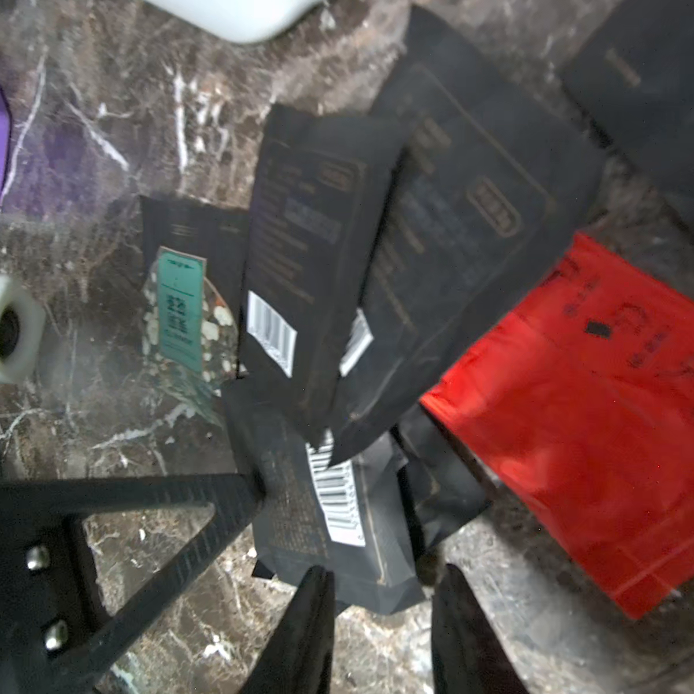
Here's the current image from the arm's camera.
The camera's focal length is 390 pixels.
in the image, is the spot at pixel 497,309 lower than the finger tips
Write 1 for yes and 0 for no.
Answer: 0
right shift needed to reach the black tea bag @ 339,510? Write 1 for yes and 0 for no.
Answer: 0
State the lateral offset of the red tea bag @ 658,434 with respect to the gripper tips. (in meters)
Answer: right: 0.053
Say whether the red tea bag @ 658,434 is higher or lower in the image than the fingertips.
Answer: higher
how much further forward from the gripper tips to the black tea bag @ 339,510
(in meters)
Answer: 0.028
